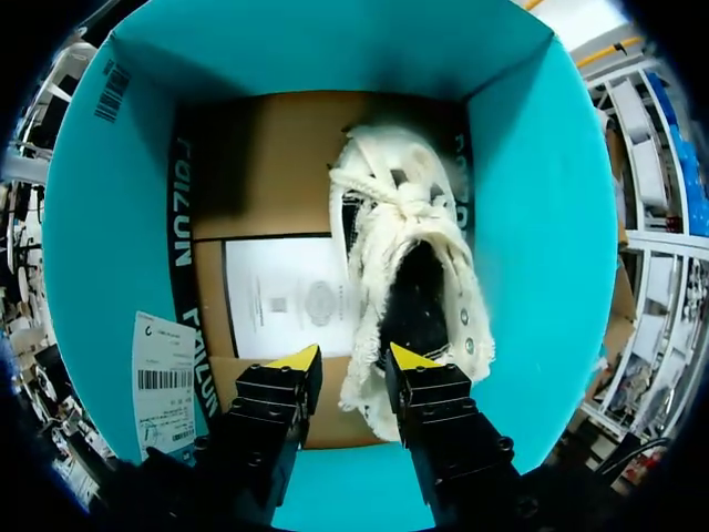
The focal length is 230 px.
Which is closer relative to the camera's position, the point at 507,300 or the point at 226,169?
the point at 507,300

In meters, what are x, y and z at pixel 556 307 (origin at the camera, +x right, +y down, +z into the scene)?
(0.119, 0.026, 0.100)

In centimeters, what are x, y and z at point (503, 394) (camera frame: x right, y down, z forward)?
(11.3, 10.0, 13.3)

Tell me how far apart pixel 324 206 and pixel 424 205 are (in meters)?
0.098

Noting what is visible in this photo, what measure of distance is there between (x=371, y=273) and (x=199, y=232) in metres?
0.168

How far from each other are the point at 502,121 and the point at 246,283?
0.252 meters

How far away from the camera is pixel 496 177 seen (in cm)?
14.7

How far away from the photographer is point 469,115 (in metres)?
0.167

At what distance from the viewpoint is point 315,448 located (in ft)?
0.705

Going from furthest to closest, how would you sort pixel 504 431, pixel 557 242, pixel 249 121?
pixel 249 121 > pixel 504 431 > pixel 557 242

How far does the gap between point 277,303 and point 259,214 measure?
0.079m

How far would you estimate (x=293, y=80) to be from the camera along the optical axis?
150 mm

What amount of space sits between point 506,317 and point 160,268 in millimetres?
257

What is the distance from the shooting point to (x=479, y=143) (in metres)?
0.161

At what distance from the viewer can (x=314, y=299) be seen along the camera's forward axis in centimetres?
20.0

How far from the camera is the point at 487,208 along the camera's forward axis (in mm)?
161

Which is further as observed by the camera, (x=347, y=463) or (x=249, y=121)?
(x=347, y=463)

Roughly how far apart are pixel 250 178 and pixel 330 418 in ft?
0.824

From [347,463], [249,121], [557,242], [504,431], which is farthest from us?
[347,463]

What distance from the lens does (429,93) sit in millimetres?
172

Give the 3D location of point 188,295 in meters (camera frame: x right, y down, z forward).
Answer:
(-0.147, 0.028, 0.166)

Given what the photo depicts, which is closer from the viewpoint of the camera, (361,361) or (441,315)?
(361,361)

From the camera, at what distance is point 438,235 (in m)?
0.114
